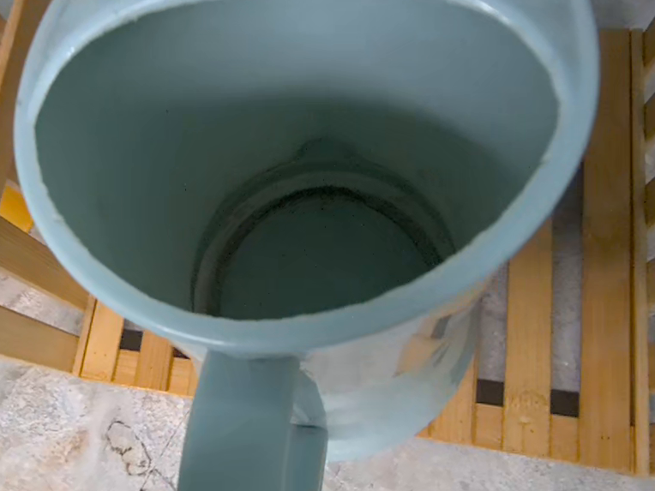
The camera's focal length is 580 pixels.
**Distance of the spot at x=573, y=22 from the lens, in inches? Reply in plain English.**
Relative to the camera, the spot at x=573, y=22 sits at a depth of 4.8 in.

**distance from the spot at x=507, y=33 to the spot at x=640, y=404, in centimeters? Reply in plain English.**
Going straight from the spot at x=507, y=33 to the spot at x=640, y=404 covers 23.2 cm.

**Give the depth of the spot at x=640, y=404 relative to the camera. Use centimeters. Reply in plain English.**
The z-distance from the camera to the spot at x=640, y=404 is 30.1 cm.

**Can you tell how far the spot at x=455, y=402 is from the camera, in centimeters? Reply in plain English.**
Seen from the camera, the spot at x=455, y=402 lies at a depth of 30.0 cm.

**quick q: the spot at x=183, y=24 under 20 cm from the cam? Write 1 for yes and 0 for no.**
1

